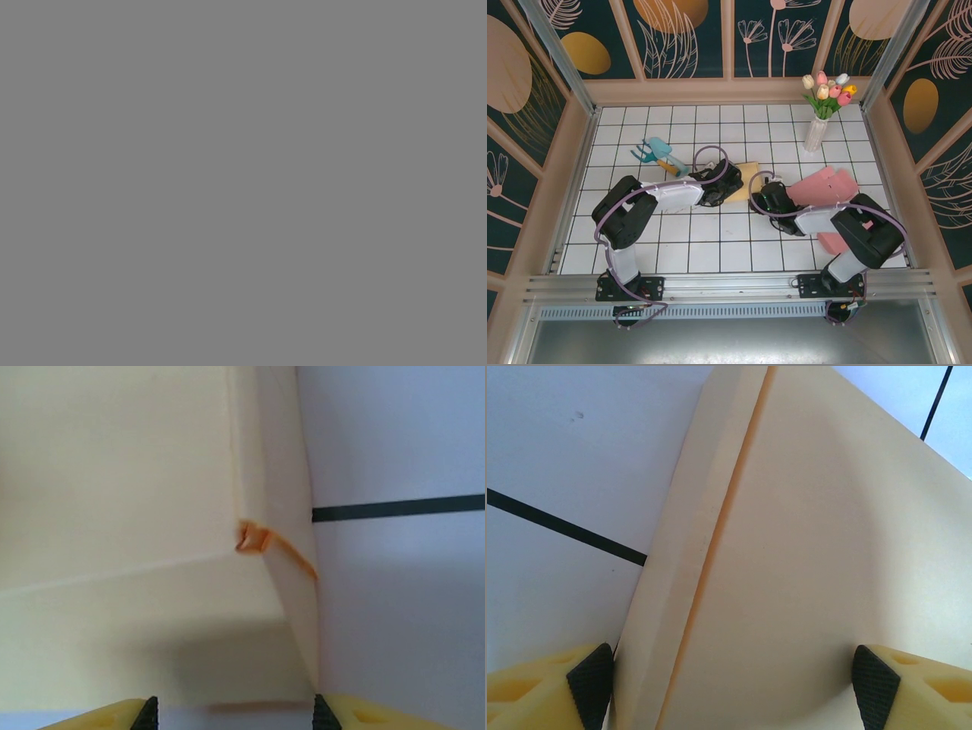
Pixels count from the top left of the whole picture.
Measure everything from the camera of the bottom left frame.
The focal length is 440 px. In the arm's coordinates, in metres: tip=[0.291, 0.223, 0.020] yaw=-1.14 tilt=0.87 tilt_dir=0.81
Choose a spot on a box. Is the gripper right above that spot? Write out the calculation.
Box: pixel (93, 486)
Where the gripper would land: (255, 718)
Gap right in the image: about -0.018 m
Gap up in the image: about 0.045 m
Image right, in the arm's axes = (cos(yaw), sin(yaw)) = (cos(-1.14), sin(-1.14)) = (0.418, -0.909)
Image up, in the arm's axes = (-sin(yaw), cos(yaw)) = (0.909, 0.418)
Move = gap right * image right + gap up * image up = -0.018 * (0.418, -0.909) + 0.045 * (0.909, 0.418) = (0.033, 0.035) m
Target = tip + move = (0.291, 0.223) + (0.033, 0.035) = (0.324, 0.258) m
Length of the move = sqrt(0.033^2 + 0.035^2) = 0.048 m
Lined up (within 0.02 m)? 0.048 >= 0.02, so no
